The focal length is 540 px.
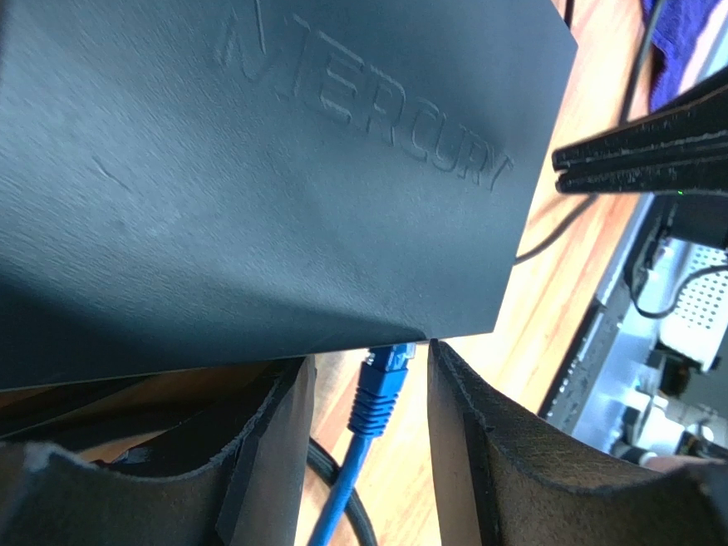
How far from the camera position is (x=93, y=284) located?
7.0 centimetres

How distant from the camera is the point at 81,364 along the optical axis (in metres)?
0.072

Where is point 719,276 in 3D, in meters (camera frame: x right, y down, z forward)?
(0.547, 0.005, 0.817)

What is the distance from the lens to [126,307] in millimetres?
75

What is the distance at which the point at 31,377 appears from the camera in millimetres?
67

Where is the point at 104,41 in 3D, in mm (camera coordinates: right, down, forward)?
(-30, -27, 63)

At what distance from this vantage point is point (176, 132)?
2.89 inches

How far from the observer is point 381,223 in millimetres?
118

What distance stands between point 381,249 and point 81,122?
0.070 meters

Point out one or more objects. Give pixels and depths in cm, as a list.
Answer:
- switch (206, 195): 8.0 cm
- plug (379, 387): 15.5 cm

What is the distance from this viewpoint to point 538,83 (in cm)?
16.1

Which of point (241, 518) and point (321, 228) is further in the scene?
point (321, 228)

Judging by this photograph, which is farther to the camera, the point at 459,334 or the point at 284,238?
the point at 459,334

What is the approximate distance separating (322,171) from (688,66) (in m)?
0.480

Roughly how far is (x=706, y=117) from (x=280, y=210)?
3.81 inches

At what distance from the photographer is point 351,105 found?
100 millimetres

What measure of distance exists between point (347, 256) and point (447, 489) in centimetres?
4.9

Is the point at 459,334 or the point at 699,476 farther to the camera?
the point at 459,334
